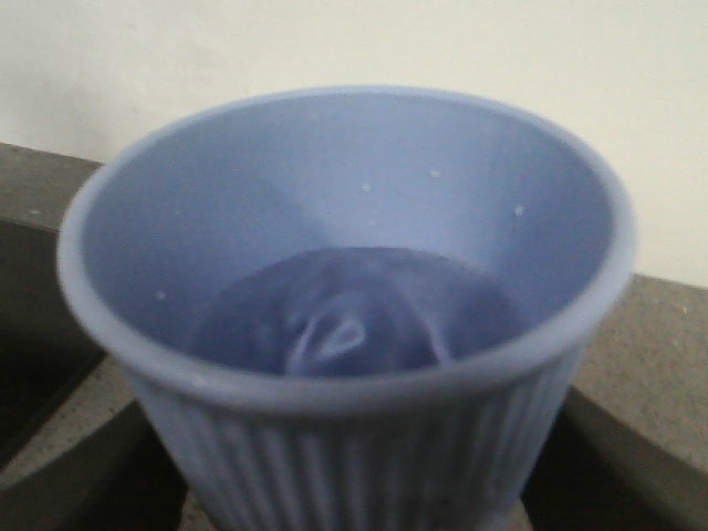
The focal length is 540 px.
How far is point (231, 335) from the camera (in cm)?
11.9
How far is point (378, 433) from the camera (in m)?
0.054
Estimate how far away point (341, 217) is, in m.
0.124
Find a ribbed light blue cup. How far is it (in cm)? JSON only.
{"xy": [257, 181], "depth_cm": 11.3}
